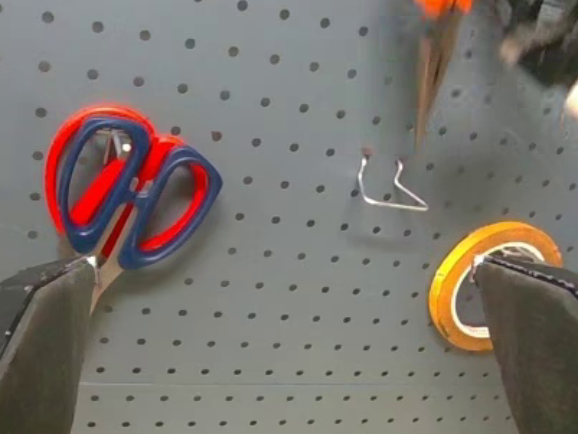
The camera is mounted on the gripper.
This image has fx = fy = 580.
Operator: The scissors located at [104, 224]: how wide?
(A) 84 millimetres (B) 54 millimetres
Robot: A
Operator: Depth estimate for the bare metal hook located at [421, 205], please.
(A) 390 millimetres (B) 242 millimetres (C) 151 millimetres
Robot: A
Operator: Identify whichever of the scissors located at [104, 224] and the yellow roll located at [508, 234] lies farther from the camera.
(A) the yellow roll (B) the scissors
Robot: A
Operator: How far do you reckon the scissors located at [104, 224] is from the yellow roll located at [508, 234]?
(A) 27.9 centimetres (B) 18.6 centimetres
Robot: A
